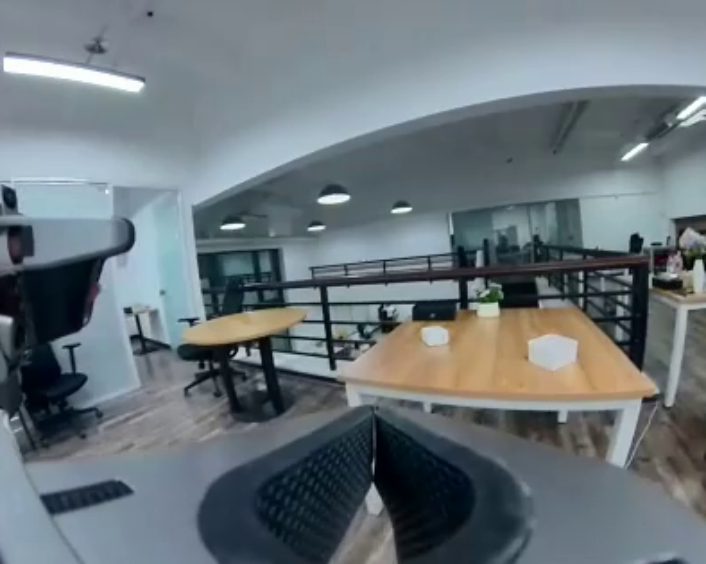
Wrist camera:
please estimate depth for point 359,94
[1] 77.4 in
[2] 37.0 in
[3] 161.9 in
[1] 77.4 in
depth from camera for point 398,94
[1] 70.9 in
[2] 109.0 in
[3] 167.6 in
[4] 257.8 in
[1] 70.9 in
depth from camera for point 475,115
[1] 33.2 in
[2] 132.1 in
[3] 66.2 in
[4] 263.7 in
[3] 66.2 in
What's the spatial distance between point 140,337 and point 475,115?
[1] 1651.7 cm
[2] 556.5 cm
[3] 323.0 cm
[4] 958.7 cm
[2] 556.5 cm
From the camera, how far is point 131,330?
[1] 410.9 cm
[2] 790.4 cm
[1] 410.9 cm
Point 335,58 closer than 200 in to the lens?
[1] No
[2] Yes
[2] Yes
